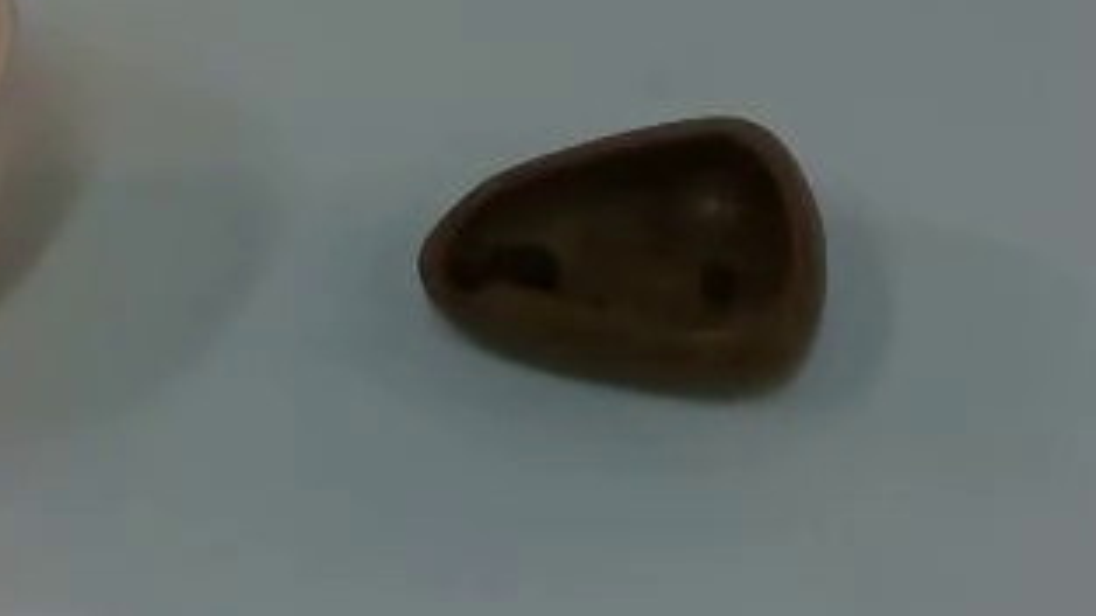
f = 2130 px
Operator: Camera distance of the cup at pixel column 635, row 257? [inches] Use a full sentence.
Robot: The cup at pixel column 635, row 257 is at a depth of 20.3 in.
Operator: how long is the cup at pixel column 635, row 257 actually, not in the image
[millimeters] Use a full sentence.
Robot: At full length, the cup at pixel column 635, row 257 measures close to 95 mm.
